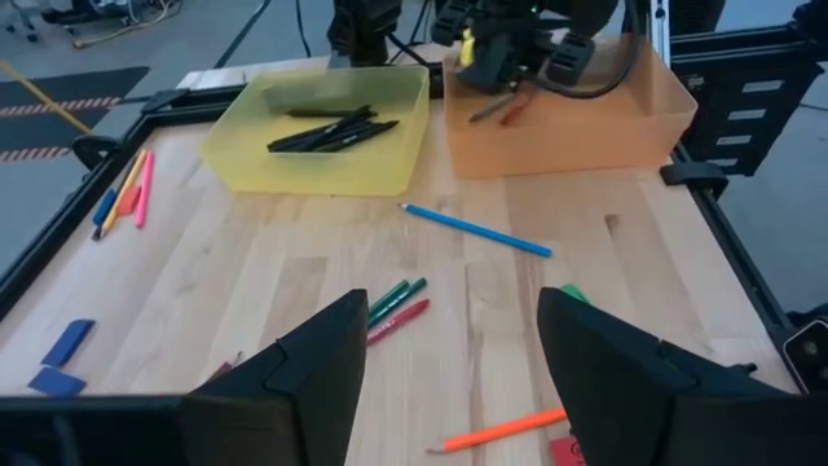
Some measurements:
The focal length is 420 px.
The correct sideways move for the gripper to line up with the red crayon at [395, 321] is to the left.
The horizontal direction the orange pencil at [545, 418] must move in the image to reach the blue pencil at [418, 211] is left.
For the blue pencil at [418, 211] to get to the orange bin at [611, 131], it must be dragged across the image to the right.
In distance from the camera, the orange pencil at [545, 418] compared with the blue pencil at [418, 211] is closer.
